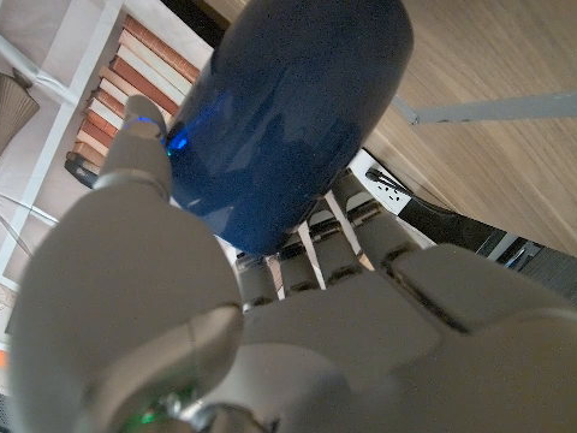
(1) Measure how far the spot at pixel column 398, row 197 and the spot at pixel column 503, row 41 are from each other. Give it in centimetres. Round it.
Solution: 38
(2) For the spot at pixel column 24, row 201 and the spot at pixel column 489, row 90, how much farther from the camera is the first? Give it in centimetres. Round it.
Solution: 22
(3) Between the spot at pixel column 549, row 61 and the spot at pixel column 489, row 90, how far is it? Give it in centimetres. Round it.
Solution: 4
